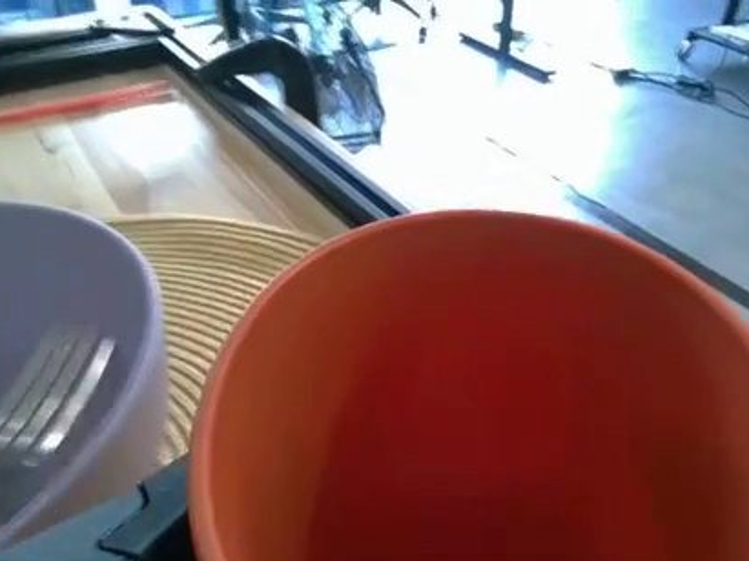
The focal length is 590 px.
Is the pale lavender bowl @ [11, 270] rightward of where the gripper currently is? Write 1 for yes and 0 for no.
0
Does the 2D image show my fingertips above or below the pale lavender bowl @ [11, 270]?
below
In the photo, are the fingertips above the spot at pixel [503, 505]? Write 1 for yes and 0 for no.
1
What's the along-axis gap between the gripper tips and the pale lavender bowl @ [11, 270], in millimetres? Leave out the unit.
81
